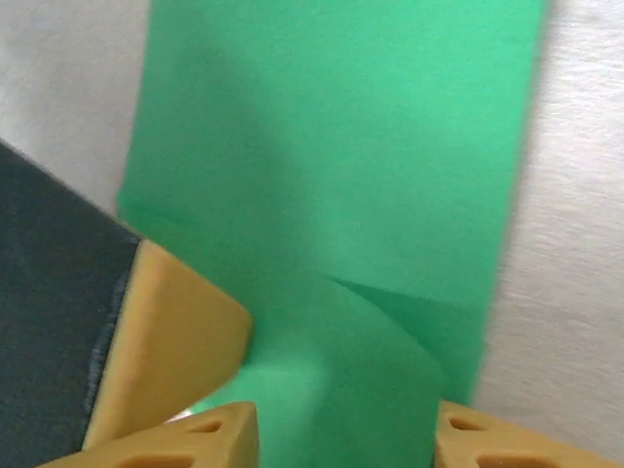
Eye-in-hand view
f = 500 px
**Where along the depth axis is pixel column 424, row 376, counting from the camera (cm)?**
9.3 cm from the camera.

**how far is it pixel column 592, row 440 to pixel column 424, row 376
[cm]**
Looks like 3.0 cm.

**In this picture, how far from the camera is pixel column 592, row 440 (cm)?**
It's about 8.1 cm away.

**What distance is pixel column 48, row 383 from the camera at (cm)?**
Its depth is about 7.4 cm.

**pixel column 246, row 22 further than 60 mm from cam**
yes

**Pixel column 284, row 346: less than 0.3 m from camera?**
yes

